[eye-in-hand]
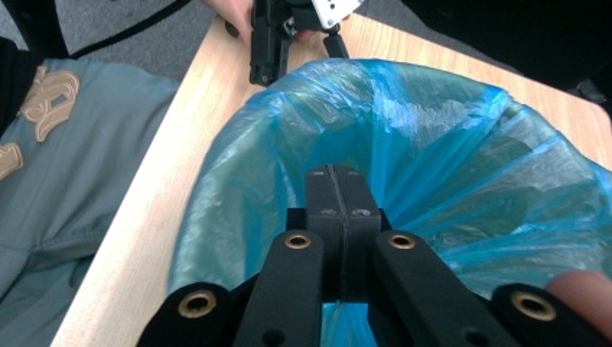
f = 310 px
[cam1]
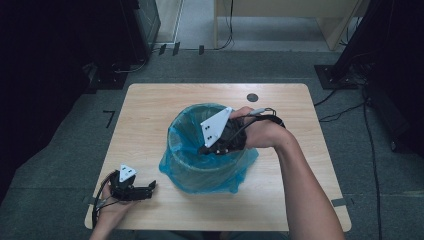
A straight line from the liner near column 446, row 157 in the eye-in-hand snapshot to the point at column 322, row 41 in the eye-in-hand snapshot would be 11.3 inches long.
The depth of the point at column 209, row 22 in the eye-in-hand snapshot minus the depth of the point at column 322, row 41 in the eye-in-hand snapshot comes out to 31.0 inches.
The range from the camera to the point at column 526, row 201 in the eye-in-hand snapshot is 6.5 inches.
